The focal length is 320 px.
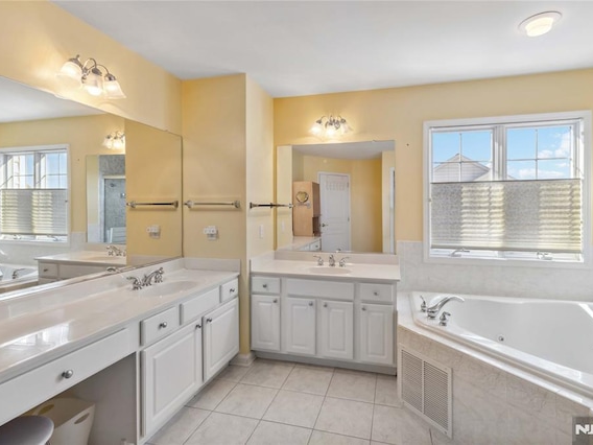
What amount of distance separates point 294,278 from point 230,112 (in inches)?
60.9

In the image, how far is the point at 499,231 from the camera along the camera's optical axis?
2.85 m

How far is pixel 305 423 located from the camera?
2.06 m

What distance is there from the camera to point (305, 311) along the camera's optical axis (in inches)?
108

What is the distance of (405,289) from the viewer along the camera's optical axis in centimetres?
304

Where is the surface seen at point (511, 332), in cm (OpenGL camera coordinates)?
(172, -88, -253)

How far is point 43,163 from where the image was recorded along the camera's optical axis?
6.26 feet

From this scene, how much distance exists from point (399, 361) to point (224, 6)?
257cm

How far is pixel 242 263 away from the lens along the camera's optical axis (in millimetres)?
2838

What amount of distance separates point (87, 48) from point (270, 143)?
66.5 inches

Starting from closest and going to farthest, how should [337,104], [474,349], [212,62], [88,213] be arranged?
1. [474,349]
2. [88,213]
3. [212,62]
4. [337,104]

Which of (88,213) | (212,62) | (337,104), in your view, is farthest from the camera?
(337,104)

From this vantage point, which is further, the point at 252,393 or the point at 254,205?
the point at 254,205

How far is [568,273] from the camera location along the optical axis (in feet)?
8.76

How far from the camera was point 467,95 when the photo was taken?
288 centimetres

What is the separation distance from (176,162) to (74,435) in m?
2.05

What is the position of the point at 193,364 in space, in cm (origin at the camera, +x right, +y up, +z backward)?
(-69, -96, -219)

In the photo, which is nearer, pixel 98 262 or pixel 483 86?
pixel 98 262

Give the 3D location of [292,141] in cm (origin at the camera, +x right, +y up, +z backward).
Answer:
(-3, 84, -336)

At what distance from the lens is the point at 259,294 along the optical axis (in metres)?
2.85

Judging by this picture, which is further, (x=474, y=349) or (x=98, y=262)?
(x=98, y=262)

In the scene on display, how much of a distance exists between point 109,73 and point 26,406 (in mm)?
1955

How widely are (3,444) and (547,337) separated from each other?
3.36 m
